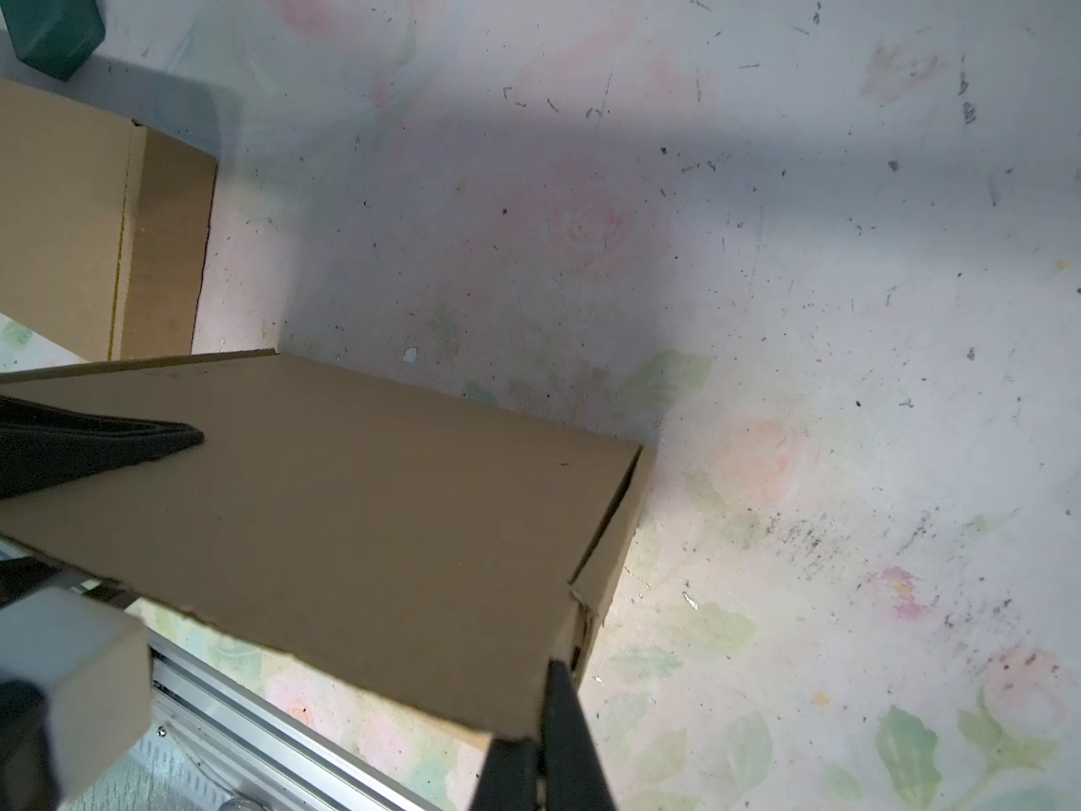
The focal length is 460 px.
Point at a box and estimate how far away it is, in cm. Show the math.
Position in the image: (57, 201)
Opposite edges: (12, 318), (82, 104)
Span in the image = √((82 − 12)² + (318 − 104)²) = 225 px
Actual span ≈ 17.0 cm
Depth = focal length × actual span ÷ span in the image = 460 × 17.0 ÷ 225 = 34.8 cm
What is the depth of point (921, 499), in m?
0.229
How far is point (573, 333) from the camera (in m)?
0.275
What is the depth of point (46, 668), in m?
0.086
